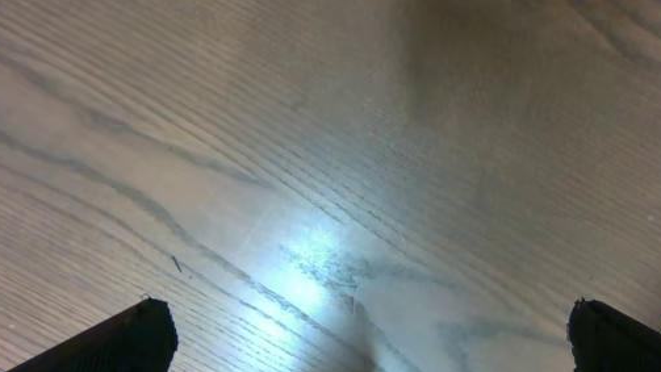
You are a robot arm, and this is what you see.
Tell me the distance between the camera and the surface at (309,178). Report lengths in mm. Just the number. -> 297
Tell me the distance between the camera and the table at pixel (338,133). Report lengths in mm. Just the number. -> 289
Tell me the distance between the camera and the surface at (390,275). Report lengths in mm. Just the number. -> 298
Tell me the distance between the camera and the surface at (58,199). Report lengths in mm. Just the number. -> 332
